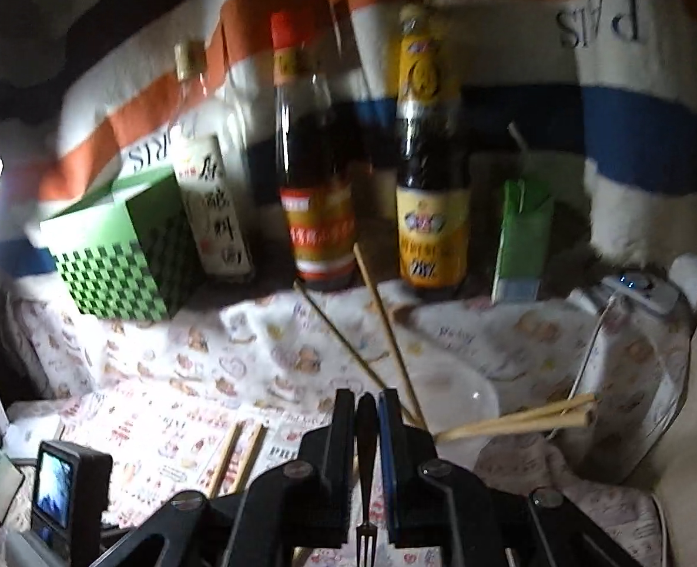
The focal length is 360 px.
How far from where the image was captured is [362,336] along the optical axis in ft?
1.07

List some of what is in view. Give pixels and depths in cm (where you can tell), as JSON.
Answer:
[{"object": "small dark fork", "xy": [366, 473]}, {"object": "cup", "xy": [455, 403], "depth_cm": 29.6}]

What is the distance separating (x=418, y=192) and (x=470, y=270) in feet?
0.36

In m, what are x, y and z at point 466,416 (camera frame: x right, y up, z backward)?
(0.100, -0.113, -0.281)

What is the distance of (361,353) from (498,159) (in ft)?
0.73

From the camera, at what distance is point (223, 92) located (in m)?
0.29

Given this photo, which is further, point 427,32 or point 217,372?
point 217,372

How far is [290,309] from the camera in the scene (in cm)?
33.0

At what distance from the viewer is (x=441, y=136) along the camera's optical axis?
24.1 cm

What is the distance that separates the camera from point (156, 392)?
1.466 ft

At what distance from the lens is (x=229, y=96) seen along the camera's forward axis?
290 mm

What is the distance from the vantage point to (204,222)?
32.8cm

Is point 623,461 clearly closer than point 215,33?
No

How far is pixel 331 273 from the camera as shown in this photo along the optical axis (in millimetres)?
333

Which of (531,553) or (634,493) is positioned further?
(634,493)

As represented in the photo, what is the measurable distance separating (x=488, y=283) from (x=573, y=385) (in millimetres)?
142

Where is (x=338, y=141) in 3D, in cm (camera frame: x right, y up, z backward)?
(-0.9, 12.3, -29.6)

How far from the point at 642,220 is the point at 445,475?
21.8cm
